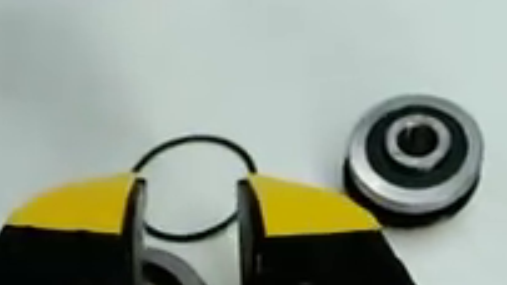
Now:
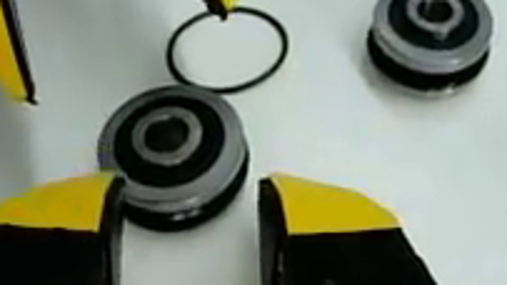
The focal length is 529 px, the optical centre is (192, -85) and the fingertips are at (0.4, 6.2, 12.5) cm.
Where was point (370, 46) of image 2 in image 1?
[349, 181]
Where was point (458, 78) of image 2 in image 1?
[447, 212]
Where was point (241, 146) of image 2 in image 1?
out of view
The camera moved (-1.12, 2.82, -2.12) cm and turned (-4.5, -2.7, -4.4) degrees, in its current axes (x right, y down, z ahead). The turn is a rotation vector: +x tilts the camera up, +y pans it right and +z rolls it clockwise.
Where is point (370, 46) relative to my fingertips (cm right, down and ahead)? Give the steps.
Match in image 1: (349, 181)
Lens distortion: too large to triangulate
Depth ≈ 16.2 cm
Right of the camera ≈ 5.8 cm
Down from the camera ≈ 4.3 cm
From the fingertips = (right, down, depth) - fingertips = (5.8, 4.3, 16.2) - (0.4, 6.2, 12.5) = (5.4, -1.9, 3.7) cm
Between the fingers? no
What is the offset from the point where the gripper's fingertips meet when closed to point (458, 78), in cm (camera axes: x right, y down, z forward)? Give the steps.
Match in image 1: (447, 212)
Lens distortion: too large to triangulate
Depth ≈ 14.2 cm
Right of the camera ≈ 8.1 cm
Down from the camera ≈ 5.0 cm
From the fingertips = (right, down, depth) - fingertips = (8.1, 5.0, 14.2) - (0.4, 6.2, 12.5) = (7.7, -1.2, 1.7) cm
Between the fingers? no
